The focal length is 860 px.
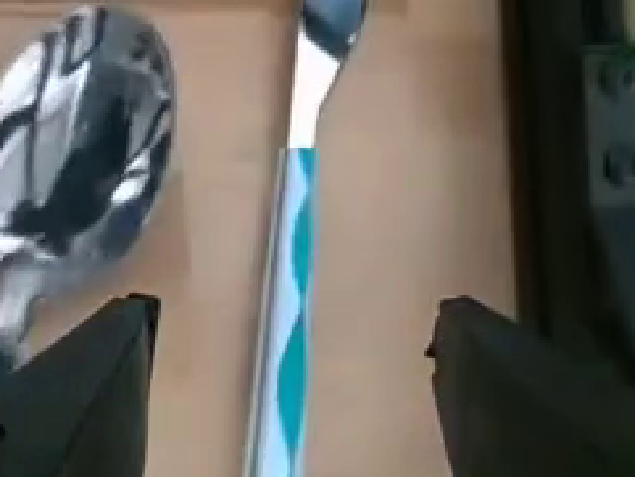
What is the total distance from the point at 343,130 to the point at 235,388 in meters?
0.065

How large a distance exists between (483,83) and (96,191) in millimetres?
102

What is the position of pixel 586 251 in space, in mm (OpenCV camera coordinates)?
(63, 3, 209)

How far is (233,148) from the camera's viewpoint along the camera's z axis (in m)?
0.191

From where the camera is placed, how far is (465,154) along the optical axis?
0.709ft

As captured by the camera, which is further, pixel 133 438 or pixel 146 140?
pixel 146 140

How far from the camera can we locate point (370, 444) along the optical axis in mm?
212

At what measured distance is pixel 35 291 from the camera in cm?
17.1

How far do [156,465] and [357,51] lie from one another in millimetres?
105

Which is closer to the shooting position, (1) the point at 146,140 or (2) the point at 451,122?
(1) the point at 146,140

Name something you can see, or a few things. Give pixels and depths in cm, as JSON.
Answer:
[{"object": "teal-handled knife", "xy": [301, 175], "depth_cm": 19.5}, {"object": "spoon", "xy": [69, 162], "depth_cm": 16.8}]

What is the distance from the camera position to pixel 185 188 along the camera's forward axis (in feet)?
0.614

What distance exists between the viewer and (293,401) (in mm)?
198

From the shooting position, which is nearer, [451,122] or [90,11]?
[90,11]

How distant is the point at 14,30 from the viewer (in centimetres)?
16.9

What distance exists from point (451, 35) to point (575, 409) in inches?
5.83

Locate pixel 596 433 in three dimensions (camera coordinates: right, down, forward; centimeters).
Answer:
(2.3, 1.6, 7.5)

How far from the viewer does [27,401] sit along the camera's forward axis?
7.3 centimetres
